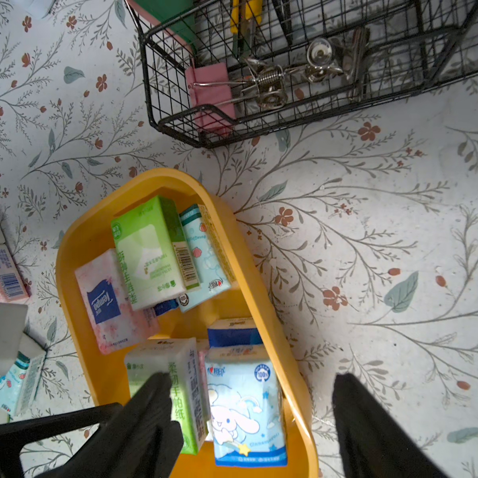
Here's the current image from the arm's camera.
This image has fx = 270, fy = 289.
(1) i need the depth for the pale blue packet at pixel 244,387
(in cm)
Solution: Approximately 18.7 centimetres.
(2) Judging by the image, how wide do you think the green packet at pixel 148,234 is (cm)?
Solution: Just about 5.7 centimetres.
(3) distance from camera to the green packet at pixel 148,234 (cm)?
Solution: Close to 21.0 centimetres.
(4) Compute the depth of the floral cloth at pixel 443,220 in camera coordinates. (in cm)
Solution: Estimated at 20.1 centimetres.
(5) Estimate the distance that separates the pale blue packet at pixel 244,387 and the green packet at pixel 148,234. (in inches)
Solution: Close to 5.0 inches.
